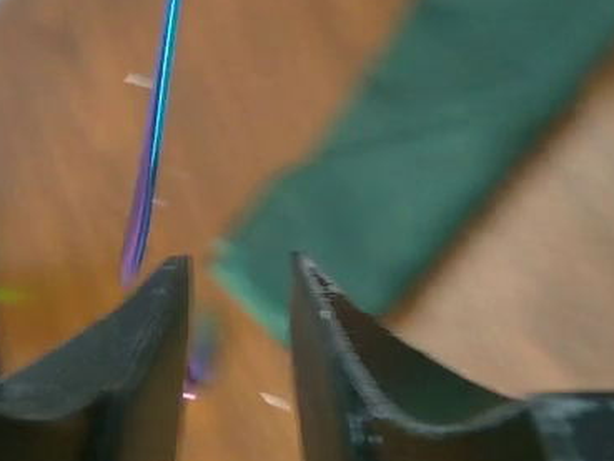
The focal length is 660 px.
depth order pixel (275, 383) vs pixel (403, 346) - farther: pixel (275, 383)
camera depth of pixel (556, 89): 0.26 m
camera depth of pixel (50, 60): 0.50 m
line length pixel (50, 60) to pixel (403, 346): 0.49 m
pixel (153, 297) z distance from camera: 0.11 m
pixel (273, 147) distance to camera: 0.36 m
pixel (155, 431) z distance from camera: 0.08 m
